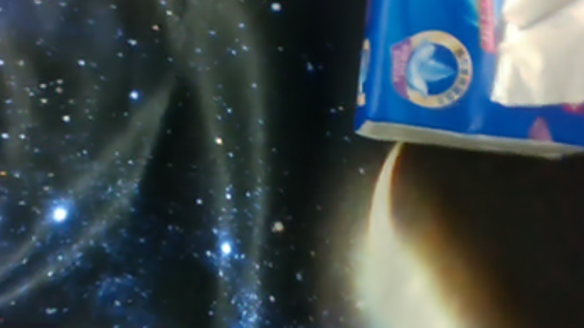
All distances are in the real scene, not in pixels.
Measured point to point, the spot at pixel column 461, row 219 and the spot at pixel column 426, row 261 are twenty-five millimetres apart.
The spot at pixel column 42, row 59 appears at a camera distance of three hundred forty-one millimetres.
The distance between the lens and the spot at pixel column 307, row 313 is three hundred forty-one millimetres.
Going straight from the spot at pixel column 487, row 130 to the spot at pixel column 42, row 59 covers one hundred ninety-six millimetres.
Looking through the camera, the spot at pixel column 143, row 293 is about three hundred thirty-seven millimetres away.
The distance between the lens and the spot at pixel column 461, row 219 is three hundred forty-eight millimetres.
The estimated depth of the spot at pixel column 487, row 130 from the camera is three hundred eleven millimetres.
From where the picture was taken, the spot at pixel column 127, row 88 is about three hundred forty-three millimetres away.
